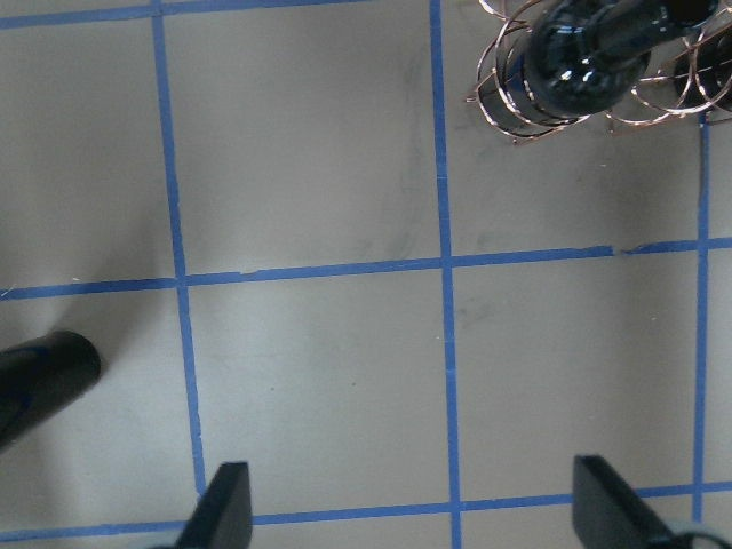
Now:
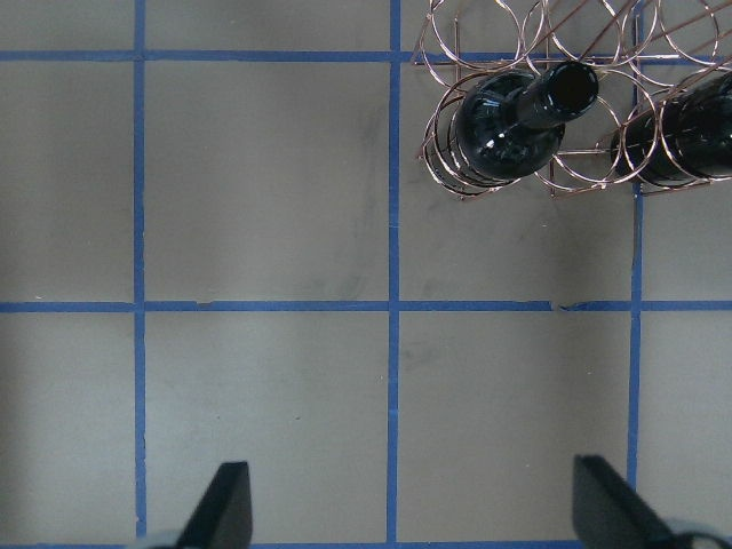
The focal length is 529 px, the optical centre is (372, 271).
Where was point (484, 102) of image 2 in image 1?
[558, 29]
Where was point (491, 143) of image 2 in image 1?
[567, 74]
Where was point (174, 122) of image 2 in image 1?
[199, 81]
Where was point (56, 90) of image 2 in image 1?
[70, 55]
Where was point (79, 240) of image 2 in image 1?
[111, 216]
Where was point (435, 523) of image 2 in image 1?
[500, 480]
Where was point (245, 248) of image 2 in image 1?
[286, 212]
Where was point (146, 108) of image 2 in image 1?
[168, 67]
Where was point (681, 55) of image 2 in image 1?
out of view
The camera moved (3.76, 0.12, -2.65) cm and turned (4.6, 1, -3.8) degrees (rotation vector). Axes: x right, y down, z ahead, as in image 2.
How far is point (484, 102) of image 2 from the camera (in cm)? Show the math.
In image 1: (558, 29)
Lens distortion: small
Corrected for the turn = (558, 29) rotated by (-4.6, -1, 3.8) degrees = (556, 92)
Parallax in x = 556 - 484 = 72 px
Pixels from centre = 556 - 372 = 184 px
Depth = (focal length * move right - pixels from centre * move ahead) / parallax = (529 * 3.76 - 184 * (-2.65)) / 72 = (1989.04 - (-487.6)) / 72 = 2476.64 / 72 = 34.4 cm
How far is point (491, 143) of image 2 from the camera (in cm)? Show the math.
In image 1: (567, 74)
Lens distortion: small
Corrected for the turn = (567, 74) rotated by (-4.6, -1, 3.8) degrees = (563, 135)
Parallax in x = 563 - 491 = 72 px
Pixels from centre = 563 - 372 = 191 px
Depth = (focal length * move right - pixels from centre * move ahead) / parallax = (529 * 3.76 - 191 * (-2.65)) / 72 = (1989.04 - (-506.15)) / 72 = 2495.19 / 72 = 34.7 cm
